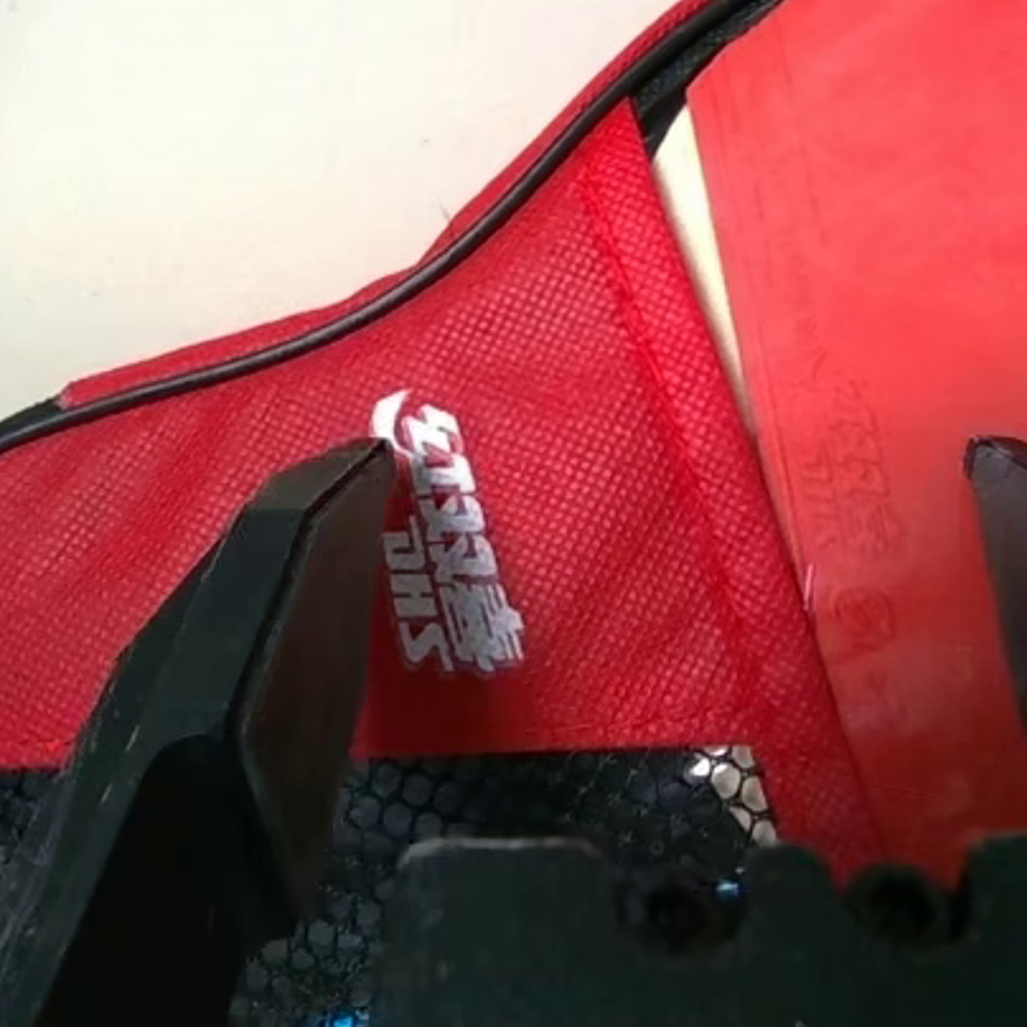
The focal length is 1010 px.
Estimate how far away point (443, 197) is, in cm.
15.1
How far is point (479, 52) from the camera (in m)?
0.155
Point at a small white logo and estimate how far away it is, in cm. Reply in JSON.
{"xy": [456, 618], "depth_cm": 11.7}
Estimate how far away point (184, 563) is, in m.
0.125
